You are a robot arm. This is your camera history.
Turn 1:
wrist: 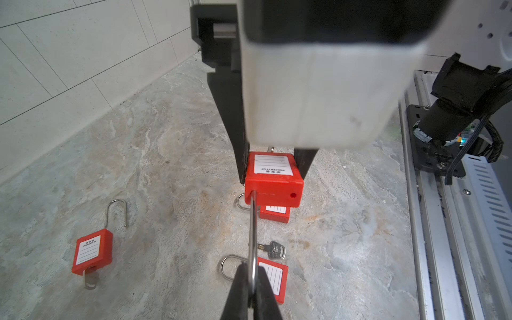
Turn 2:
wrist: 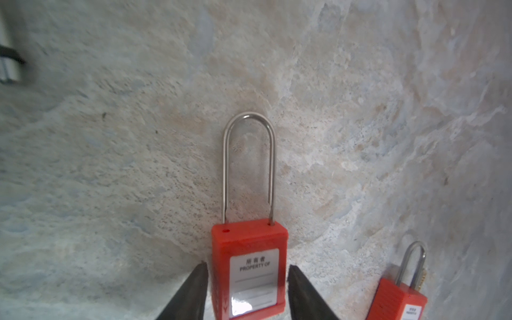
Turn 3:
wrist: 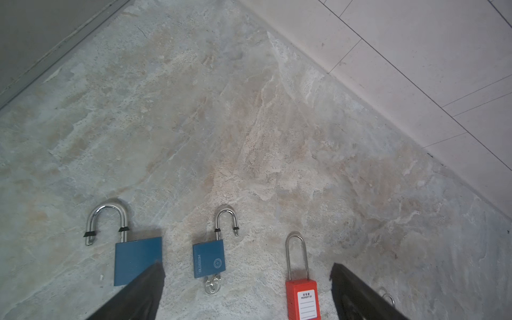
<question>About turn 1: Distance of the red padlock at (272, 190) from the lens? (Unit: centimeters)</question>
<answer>~11.5 centimetres</answer>
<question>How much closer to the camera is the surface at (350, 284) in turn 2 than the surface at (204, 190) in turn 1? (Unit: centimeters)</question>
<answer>17.4 centimetres</answer>
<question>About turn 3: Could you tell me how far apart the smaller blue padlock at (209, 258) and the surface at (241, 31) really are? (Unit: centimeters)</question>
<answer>~37.0 centimetres</answer>
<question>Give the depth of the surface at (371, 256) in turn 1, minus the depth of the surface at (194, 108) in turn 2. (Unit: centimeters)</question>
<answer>15.7 centimetres</answer>
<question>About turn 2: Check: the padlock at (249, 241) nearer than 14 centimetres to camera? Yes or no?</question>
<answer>yes</answer>
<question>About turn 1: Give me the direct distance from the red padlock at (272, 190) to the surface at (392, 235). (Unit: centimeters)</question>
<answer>~26.1 centimetres</answer>
